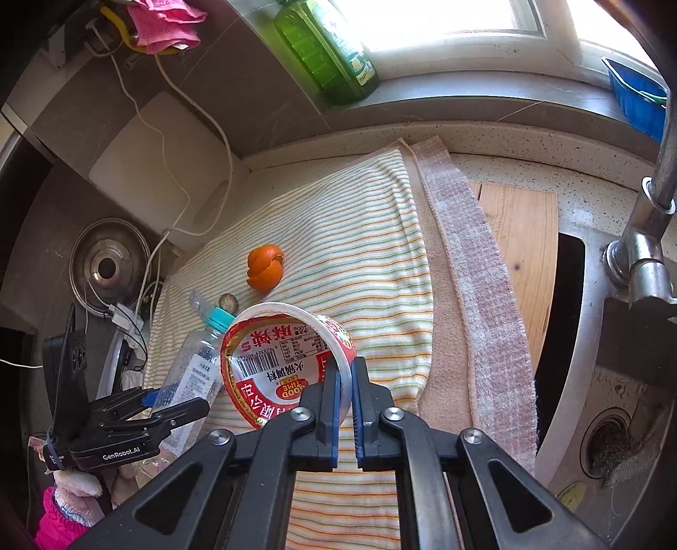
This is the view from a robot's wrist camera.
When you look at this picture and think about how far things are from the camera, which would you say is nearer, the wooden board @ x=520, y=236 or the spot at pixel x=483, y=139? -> The wooden board @ x=520, y=236.
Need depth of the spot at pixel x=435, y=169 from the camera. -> 27.2 centimetres.
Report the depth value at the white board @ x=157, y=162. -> 42.9 centimetres.
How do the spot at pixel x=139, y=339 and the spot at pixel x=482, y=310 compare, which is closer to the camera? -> The spot at pixel x=482, y=310.
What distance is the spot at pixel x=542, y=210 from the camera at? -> 19.3 centimetres.
